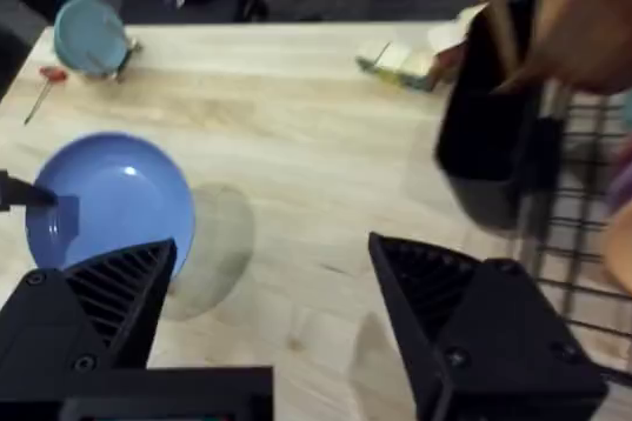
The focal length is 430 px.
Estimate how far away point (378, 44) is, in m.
0.494
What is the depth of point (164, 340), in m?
0.496
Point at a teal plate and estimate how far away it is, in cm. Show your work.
Location: (92, 34)
Endpoints: (54, 37), (125, 37)
Span in the image = 125 - 54 = 71 px
Real span: about 11.2 cm
Distance = focal length * real span / span in the image = 430 * 11.2 / 71 = 67.8 cm
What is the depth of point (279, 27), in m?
0.621
